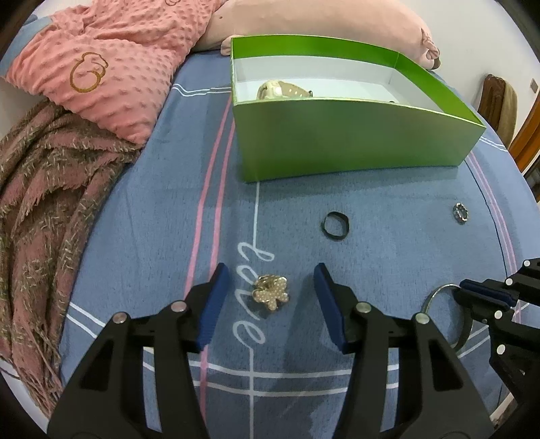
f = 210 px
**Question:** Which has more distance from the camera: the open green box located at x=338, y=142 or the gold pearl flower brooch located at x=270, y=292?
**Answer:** I'd go with the open green box.

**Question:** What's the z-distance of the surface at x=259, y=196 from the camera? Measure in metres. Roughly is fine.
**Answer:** About 0.16 metres from the camera.

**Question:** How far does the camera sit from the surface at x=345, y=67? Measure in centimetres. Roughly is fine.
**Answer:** Approximately 25 centimetres.

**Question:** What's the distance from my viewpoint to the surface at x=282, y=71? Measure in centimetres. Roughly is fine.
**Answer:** About 25 centimetres.

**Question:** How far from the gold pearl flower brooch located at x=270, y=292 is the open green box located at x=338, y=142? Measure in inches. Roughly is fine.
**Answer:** About 4 inches, straight-line.

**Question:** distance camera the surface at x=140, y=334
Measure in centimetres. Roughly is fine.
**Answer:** Roughly 6 centimetres from the viewpoint.

